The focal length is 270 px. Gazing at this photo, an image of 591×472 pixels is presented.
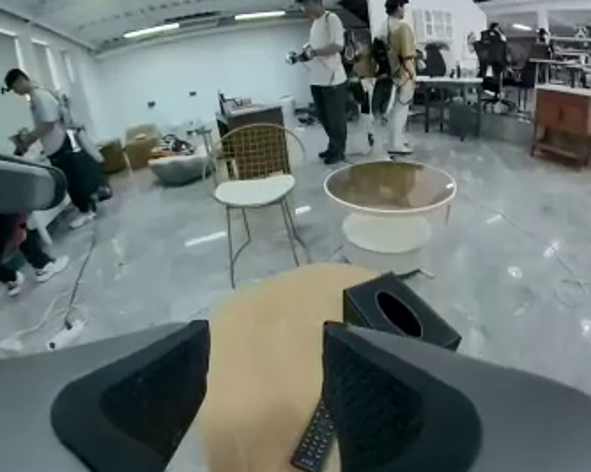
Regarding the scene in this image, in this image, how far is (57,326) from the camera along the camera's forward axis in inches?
44.96

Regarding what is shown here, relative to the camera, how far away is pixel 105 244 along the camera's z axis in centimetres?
185.7

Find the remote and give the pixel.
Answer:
(314,439)

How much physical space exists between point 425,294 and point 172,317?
1217mm

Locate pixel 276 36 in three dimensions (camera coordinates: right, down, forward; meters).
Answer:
(-0.311, -4.122, 4.520)

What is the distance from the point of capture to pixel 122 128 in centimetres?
452.8

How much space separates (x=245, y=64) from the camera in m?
4.615

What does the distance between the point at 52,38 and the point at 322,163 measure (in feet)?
16.088

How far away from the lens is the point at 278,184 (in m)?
1.311

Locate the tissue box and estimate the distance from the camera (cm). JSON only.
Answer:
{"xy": [402, 308], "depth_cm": 49.7}

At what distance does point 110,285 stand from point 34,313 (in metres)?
0.547

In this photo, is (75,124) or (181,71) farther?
(181,71)

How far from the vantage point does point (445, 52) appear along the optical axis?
3287 millimetres

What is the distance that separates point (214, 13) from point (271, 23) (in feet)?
3.945

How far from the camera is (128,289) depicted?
56.00 inches

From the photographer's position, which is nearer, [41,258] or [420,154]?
[41,258]

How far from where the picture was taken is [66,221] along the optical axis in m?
2.262

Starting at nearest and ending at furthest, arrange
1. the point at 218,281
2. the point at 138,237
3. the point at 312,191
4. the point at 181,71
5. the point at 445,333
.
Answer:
the point at 445,333 → the point at 218,281 → the point at 138,237 → the point at 312,191 → the point at 181,71

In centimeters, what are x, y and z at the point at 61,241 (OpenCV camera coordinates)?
(-215.4, 13.2, 193.8)
